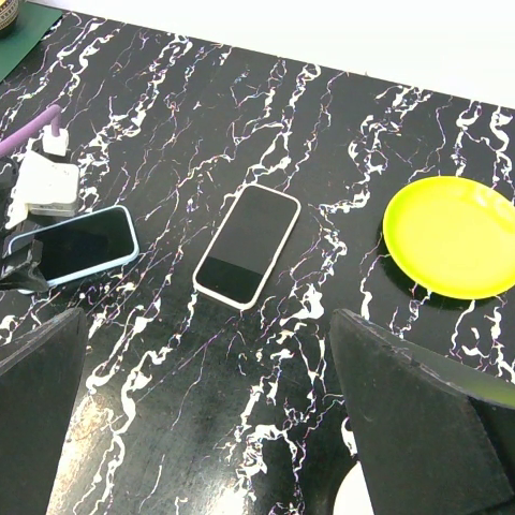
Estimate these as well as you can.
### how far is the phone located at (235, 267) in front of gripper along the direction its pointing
8.6 inches.

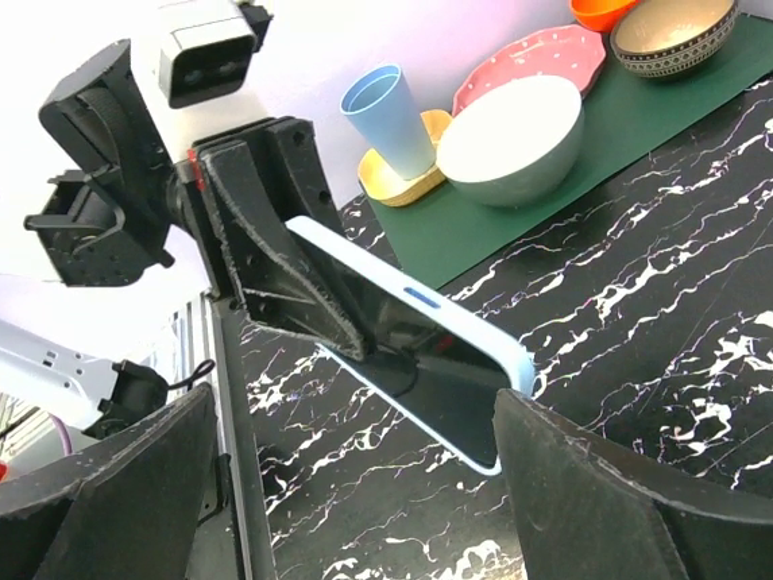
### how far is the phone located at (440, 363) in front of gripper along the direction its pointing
2.0 inches.

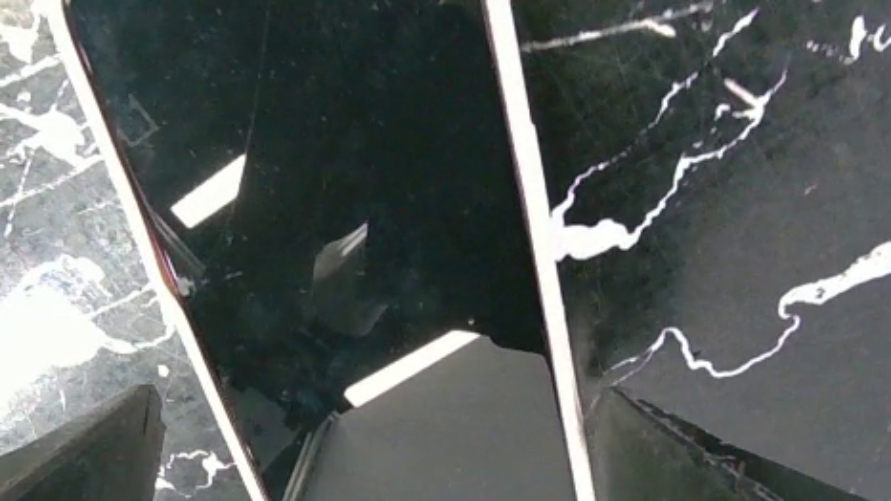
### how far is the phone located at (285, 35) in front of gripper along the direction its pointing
1.2 inches.

